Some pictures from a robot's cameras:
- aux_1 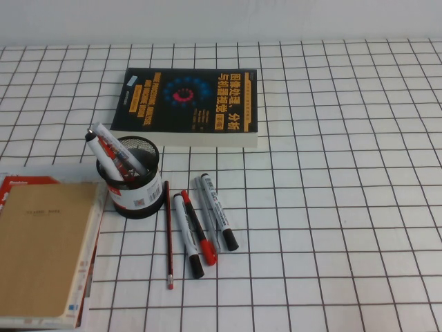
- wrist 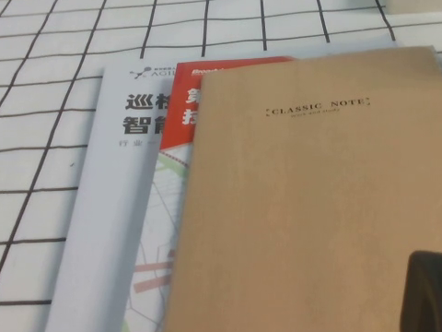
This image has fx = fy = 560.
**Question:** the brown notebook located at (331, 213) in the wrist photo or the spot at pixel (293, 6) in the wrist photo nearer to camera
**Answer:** The brown notebook located at (331, 213) in the wrist photo

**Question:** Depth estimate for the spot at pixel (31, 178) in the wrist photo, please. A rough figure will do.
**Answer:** 355 millimeters

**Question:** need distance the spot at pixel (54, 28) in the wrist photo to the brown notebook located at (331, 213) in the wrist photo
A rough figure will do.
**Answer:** 342 millimeters

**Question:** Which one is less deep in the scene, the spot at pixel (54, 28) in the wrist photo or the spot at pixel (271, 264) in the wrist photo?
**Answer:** The spot at pixel (271, 264) in the wrist photo

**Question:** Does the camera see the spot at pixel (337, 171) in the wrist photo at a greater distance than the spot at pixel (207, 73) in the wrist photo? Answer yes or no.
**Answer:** No

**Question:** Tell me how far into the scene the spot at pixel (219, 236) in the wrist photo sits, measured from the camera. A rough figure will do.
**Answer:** 269 millimeters

